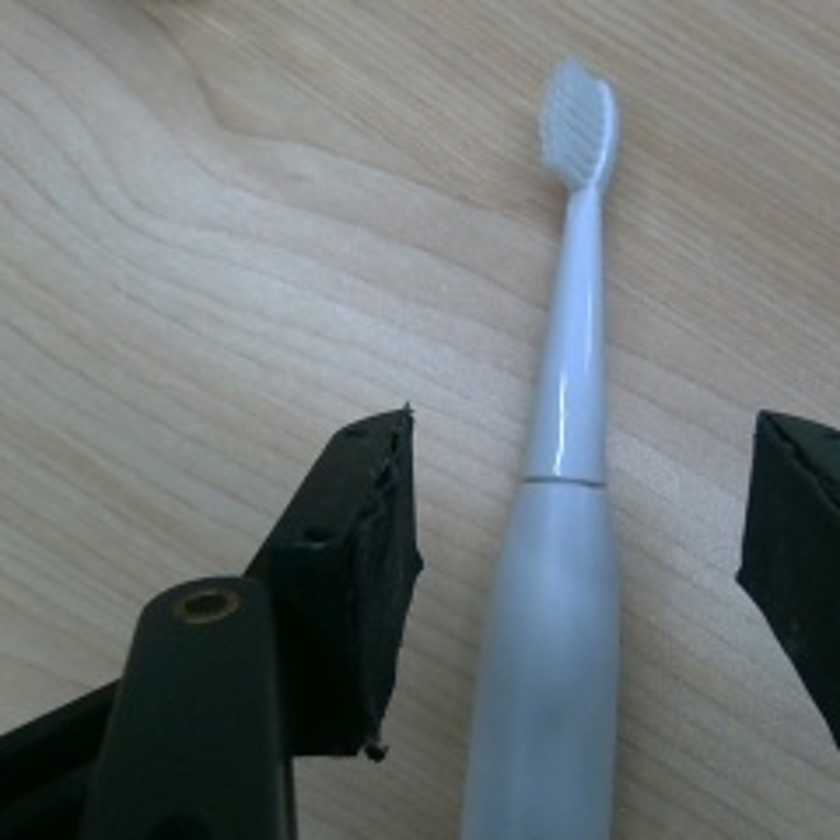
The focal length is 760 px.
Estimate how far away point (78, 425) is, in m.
0.150
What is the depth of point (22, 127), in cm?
16.2
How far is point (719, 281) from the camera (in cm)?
15.8
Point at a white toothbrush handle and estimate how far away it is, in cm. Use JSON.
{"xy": [540, 768], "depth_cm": 12.1}
